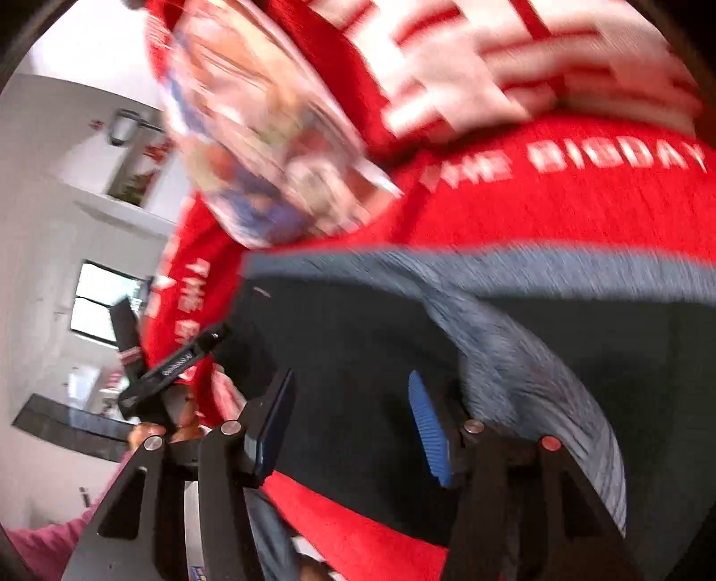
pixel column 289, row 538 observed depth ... 29.1 cm.
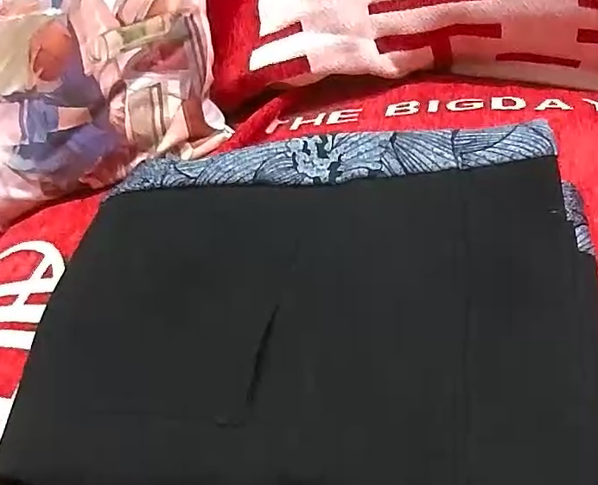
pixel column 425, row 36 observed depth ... 45.2 cm.
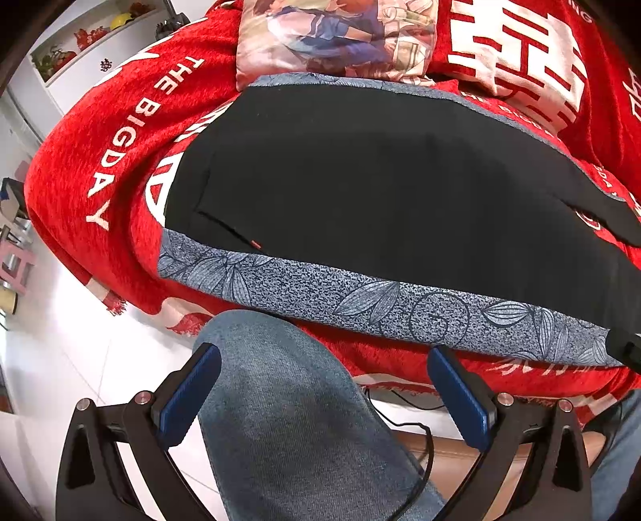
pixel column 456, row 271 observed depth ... 16.8 cm.
